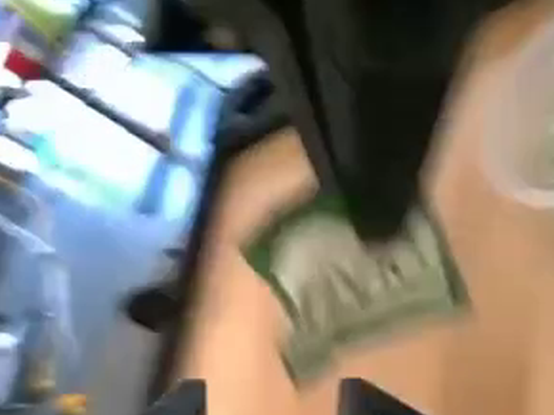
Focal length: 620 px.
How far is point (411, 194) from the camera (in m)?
0.13
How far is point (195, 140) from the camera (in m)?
2.93
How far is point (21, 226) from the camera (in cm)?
415.9
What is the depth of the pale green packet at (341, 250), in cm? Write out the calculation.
Physical size ≈ 3.6 cm
Edges: (317, 196), (380, 335)
Size in pixels = sqrt((380 - 317)^2 + (335 - 196)^2) = 153 px
Distance from the camera = focal length * physical size / size in pixels = 620 * 3.6 / 153 = 14.6 cm
